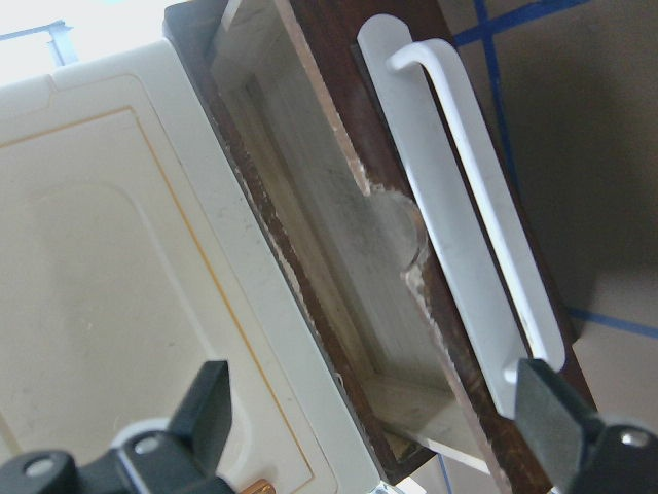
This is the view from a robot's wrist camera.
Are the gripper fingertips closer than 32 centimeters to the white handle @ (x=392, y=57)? yes
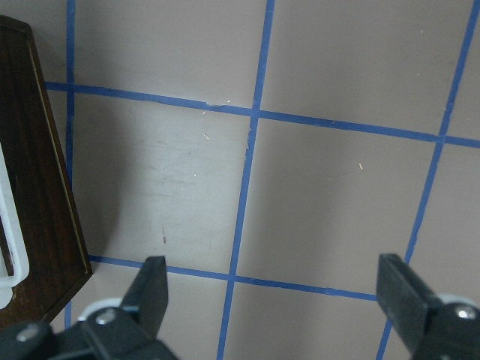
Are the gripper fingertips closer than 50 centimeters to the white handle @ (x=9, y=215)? yes
